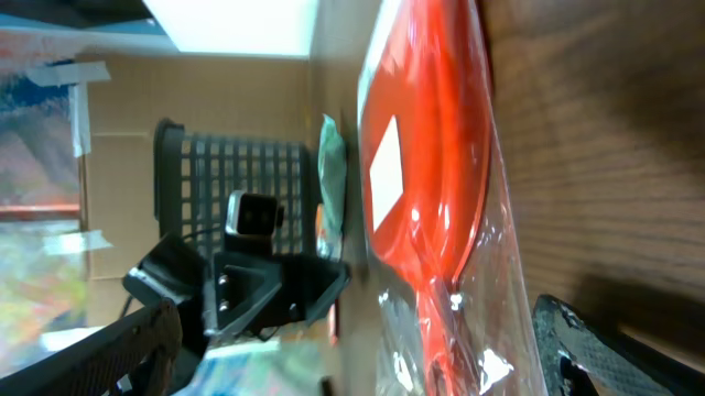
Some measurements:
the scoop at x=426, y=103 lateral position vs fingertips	35 mm to the right
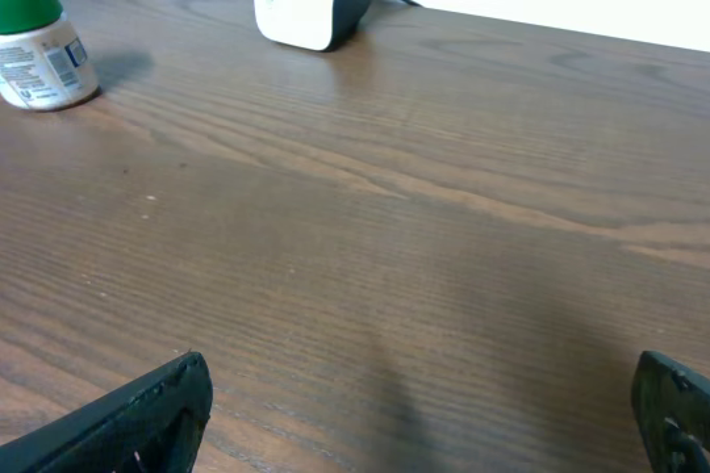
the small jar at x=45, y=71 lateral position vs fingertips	291 mm to the left
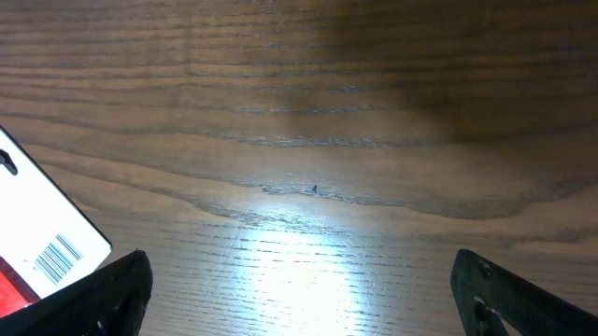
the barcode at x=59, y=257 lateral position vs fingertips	161 mm to the left
